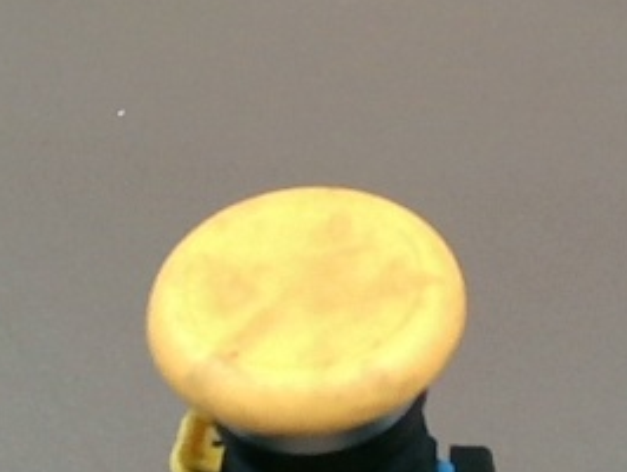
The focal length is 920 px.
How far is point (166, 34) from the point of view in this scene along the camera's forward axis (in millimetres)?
365

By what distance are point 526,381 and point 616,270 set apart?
50 mm

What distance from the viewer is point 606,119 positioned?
318 mm

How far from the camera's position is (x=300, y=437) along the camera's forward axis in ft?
0.350

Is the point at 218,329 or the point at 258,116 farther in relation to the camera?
the point at 258,116

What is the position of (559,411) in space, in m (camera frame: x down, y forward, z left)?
(0.047, 0.243, -0.066)

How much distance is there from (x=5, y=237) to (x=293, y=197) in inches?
7.90

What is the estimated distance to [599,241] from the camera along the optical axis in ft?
0.921

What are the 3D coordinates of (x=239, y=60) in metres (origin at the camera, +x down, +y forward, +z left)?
(-0.068, 0.352, 0.028)

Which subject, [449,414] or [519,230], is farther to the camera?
[519,230]

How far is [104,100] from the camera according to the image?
0.340m

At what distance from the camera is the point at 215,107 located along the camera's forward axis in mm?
334

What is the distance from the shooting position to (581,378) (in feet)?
0.818

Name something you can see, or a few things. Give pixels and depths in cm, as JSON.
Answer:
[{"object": "round orange cap", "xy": [307, 298], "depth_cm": 10.7}]

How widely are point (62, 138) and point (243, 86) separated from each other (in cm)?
6.7

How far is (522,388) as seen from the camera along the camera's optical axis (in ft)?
0.816

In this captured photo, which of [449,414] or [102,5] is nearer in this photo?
[449,414]

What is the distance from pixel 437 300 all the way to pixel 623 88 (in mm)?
252
